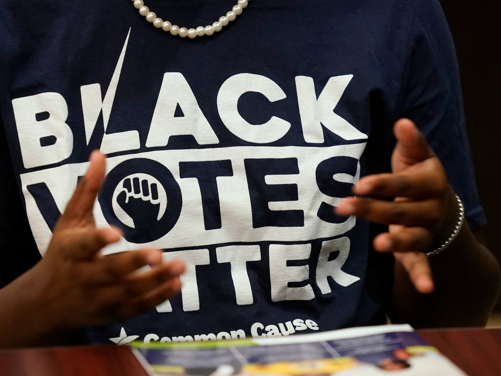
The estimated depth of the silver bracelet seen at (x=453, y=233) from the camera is 68.6 centimetres.
